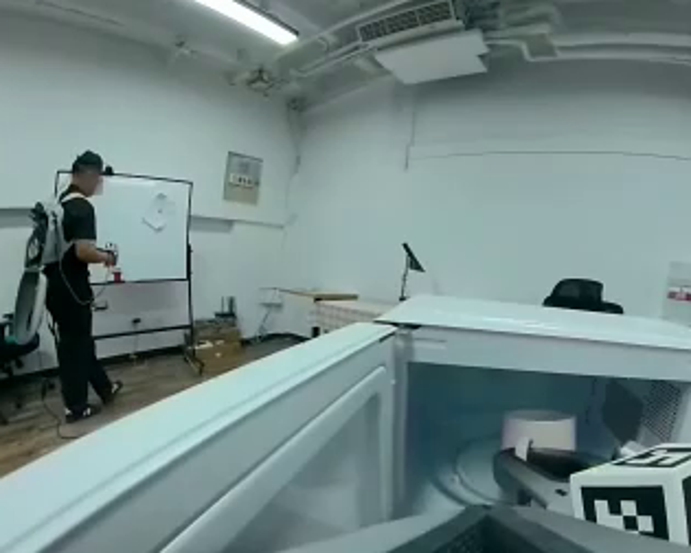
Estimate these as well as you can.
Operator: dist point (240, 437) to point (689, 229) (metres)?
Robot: about 2.79 metres
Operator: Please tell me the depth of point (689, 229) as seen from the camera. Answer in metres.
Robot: about 1.52 metres
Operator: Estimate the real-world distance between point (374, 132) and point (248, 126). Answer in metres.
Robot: about 1.48 metres
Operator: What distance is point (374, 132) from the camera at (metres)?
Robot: about 3.64 metres
